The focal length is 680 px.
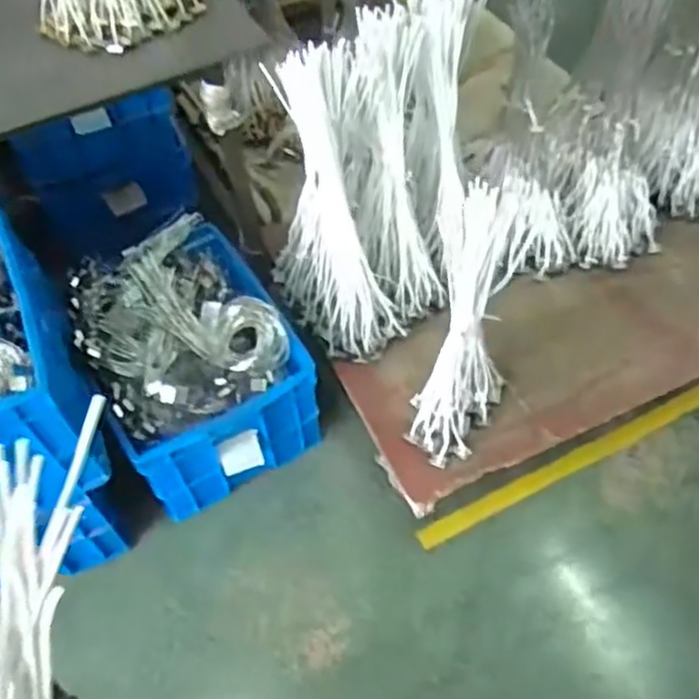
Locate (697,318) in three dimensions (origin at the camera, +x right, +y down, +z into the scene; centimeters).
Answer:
(77.7, -6.8, 152.7)

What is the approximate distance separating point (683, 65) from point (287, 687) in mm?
1566

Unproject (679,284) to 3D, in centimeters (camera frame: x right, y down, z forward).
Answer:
(75.7, -15.0, 157.1)

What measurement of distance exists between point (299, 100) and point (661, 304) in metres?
0.947

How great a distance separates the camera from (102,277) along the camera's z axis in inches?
57.67

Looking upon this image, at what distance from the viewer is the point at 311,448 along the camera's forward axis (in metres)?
1.609

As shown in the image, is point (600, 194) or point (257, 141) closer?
point (600, 194)

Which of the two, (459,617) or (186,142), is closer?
(459,617)

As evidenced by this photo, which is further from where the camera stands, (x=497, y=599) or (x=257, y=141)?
(x=257, y=141)

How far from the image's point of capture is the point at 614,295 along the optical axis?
1.610 m

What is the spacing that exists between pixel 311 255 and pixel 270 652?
0.851 m

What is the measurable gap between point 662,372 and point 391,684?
87.9 cm

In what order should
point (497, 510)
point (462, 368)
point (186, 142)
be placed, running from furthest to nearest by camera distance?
1. point (186, 142)
2. point (497, 510)
3. point (462, 368)

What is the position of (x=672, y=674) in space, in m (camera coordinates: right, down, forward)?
(0.668, 0.671, 1.412)

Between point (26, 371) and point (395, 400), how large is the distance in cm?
74.9

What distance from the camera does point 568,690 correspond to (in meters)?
1.364

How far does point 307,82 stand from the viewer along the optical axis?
1152mm

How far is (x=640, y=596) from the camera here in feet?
4.843

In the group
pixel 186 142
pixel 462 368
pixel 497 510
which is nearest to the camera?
pixel 462 368

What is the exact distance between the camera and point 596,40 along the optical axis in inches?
53.74

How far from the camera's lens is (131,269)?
1.407 meters

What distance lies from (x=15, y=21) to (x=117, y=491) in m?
0.937

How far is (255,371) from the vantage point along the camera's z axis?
1382 millimetres
